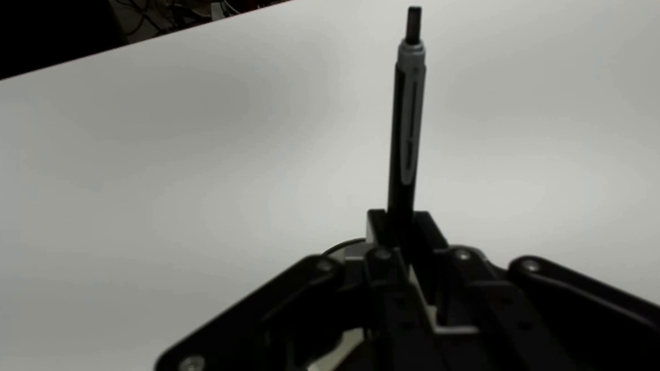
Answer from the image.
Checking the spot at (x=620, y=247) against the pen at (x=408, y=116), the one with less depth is the pen at (x=408, y=116).
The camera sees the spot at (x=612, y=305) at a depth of 0.102 m.
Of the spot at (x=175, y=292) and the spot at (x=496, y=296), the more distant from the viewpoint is the spot at (x=175, y=292).
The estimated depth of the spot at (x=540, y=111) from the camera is 0.407 m.
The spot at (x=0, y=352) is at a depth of 0.276 m.
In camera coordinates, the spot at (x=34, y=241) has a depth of 0.312 m.
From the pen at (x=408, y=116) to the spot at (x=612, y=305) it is 0.078 m.
